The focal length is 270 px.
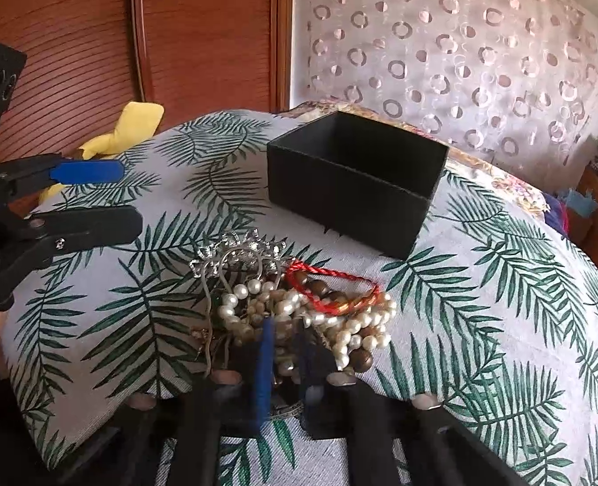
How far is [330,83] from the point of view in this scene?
1.959 meters

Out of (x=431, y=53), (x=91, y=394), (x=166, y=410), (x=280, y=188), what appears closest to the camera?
(x=166, y=410)

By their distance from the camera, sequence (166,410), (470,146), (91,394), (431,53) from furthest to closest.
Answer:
(470,146) → (431,53) → (91,394) → (166,410)

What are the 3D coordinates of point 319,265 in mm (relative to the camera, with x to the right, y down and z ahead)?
(14, 16, 188)

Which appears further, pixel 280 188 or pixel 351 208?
pixel 280 188

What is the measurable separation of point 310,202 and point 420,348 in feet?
0.433

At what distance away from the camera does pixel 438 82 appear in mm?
1503

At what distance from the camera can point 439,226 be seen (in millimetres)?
228

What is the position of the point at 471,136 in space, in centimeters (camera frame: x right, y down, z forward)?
(125.8, -78.0, 158.8)

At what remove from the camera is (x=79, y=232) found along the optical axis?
8.4 centimetres

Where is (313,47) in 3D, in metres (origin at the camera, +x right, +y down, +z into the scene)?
(0.143, -1.588, 1.812)

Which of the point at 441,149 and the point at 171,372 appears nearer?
the point at 171,372

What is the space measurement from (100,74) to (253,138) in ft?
2.272

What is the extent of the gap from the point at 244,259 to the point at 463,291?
0.157m

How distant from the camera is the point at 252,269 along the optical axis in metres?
0.156

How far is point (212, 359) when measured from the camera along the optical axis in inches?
5.21

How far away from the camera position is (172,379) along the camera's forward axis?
123 millimetres

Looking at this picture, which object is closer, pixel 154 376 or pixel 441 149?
pixel 154 376

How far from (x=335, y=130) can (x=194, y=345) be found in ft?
0.822

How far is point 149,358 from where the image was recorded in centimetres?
13.0

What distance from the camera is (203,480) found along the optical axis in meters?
0.038

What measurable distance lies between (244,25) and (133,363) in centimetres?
127.6

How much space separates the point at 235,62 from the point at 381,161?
1.048 metres
